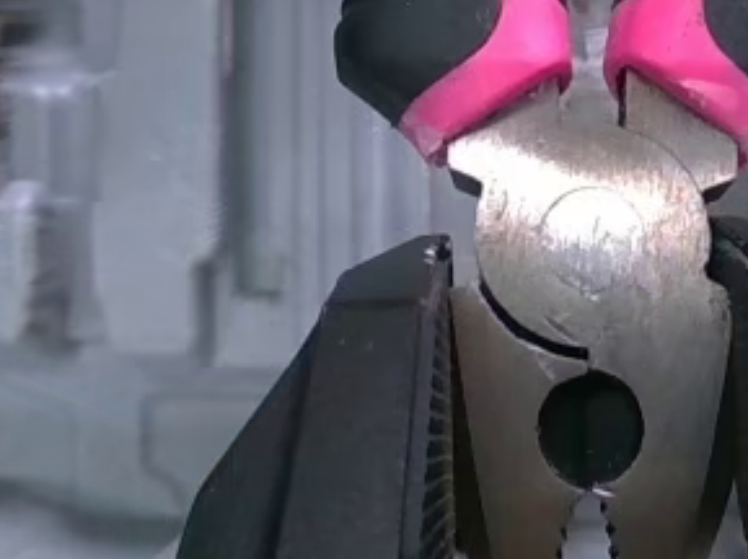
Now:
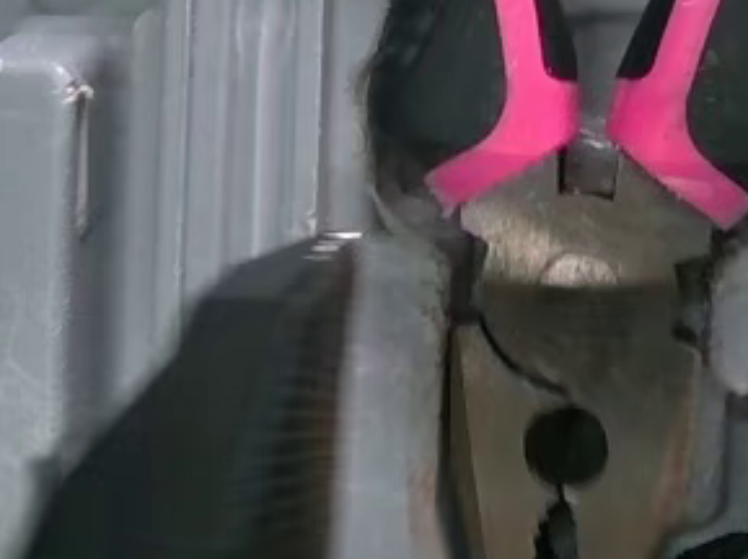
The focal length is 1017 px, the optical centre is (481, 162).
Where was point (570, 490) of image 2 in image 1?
moved
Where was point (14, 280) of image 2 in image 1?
[176, 118]
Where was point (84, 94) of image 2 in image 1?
out of view
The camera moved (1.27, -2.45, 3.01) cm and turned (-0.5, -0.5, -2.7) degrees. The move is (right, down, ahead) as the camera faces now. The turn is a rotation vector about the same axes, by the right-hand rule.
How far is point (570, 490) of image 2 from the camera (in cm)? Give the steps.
Same point in image 1: it moved, so can't triangulate
Depth ≈ 11.3 cm
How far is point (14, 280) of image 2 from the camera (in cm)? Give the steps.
Same point in image 1: (176, 118)
Lens distortion: small
With the camera's turn undone = (176, 118) rotated by (0.5, 0.5, 2.7) degrees = (188, 95)
Disparity in y = 95 − 280 = -185 px
Pixels from centre = 95 − 162 = -67 px
Depth = (focal length × move down − pixels from centre × move ahead) ÷ disparity = (1017 × (-2.45) − (-67) × 3.01) ÷ (-185) = (-2491.65 − (-201.67)) ÷ (-185) = -2289.98 ÷ (-185) = 12.4 cm
